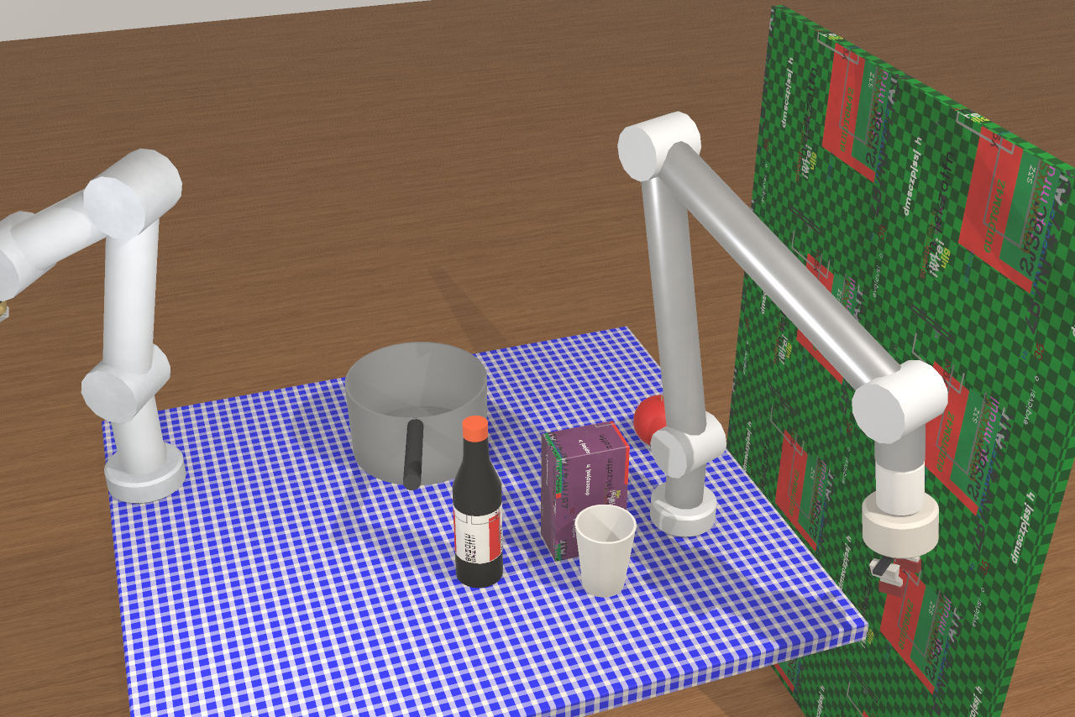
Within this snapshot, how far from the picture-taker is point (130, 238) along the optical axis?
147.2 centimetres

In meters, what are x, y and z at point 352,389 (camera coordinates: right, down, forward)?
(-0.265, 0.045, 1.787)

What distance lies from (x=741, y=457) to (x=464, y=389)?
0.668m

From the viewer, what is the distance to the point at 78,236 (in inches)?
58.57

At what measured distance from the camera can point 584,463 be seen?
1532mm

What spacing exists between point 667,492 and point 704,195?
1.428 ft

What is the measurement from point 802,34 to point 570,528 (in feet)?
2.676

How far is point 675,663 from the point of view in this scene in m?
1.453

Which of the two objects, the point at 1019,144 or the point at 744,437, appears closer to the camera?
the point at 1019,144

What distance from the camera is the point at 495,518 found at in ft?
4.970

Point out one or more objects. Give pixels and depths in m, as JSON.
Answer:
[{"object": "bottle", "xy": [477, 510], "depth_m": 1.495}, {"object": "cup", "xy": [601, 557], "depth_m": 1.502}]

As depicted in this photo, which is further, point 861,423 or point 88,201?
point 88,201

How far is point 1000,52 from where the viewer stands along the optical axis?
5.357 m

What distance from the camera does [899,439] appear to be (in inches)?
50.55

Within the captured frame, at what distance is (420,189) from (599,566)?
9.156ft

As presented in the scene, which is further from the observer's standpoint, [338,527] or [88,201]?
[338,527]

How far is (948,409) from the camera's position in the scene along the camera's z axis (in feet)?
5.427

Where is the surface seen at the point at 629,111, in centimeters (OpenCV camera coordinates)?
(35.0, -94.3, 475.4)
